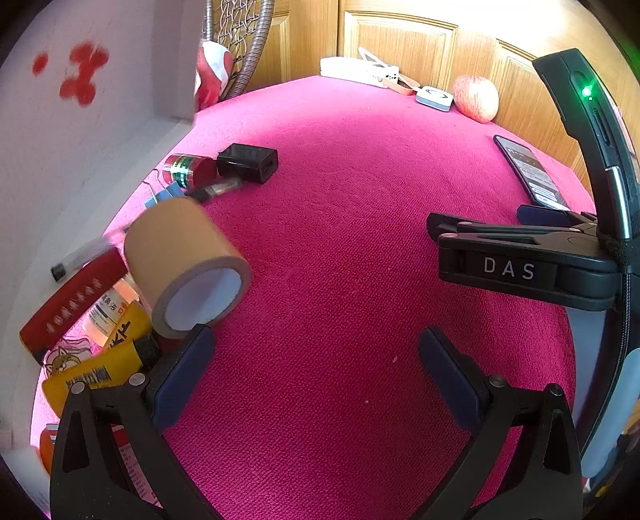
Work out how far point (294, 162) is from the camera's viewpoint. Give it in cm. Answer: around 19.9 cm
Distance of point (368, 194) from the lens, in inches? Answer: around 6.9 in
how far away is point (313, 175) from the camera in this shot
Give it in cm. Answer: around 18.9 cm
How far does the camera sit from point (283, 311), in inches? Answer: around 4.8 in
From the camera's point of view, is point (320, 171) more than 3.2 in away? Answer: yep
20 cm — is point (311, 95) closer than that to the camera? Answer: nope
